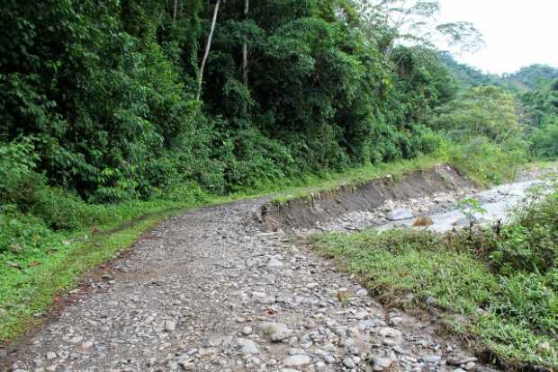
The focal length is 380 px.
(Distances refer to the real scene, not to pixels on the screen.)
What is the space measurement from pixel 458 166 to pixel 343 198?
14821 mm

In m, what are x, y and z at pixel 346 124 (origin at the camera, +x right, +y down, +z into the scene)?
(4.03, -3.70, 22.59)

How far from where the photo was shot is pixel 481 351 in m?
3.53

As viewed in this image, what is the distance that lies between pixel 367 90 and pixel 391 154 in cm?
608

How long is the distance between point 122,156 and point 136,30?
5103mm

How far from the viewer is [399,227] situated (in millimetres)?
7875

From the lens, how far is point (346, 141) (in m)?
22.5

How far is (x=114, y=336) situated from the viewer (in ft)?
12.5

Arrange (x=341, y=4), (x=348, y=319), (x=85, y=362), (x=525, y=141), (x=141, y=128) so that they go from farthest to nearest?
(x=525, y=141) > (x=341, y=4) > (x=141, y=128) > (x=348, y=319) > (x=85, y=362)

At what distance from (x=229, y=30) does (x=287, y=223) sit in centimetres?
1040

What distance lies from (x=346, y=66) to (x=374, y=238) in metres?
12.3

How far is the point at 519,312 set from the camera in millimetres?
4184

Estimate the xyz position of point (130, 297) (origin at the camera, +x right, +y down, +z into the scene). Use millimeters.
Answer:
(-1843, 1395, 4684)

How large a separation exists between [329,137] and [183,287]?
16416 millimetres

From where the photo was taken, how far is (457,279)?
15.9ft

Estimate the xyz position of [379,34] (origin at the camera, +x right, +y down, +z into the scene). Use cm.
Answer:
(721, -1090, 2703)

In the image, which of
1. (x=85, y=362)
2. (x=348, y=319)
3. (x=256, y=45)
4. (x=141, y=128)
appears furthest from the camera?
(x=256, y=45)

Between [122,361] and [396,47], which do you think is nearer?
[122,361]

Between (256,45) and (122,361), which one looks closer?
(122,361)

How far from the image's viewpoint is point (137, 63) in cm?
1032

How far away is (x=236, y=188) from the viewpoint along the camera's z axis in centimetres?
1461

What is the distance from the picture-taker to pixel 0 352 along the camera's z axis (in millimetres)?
3395

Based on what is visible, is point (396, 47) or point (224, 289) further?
point (396, 47)
